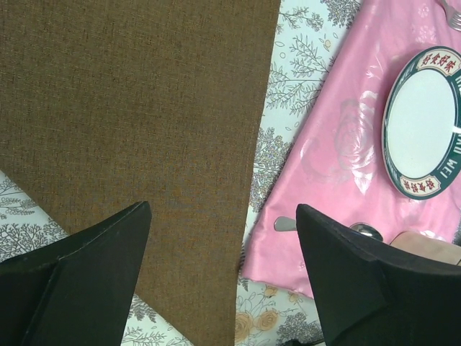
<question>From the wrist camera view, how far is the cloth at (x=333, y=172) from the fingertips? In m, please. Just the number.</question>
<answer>0.231</answer>
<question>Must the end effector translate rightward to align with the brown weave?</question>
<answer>No.</answer>
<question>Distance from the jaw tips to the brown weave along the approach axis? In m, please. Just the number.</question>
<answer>0.116</answer>
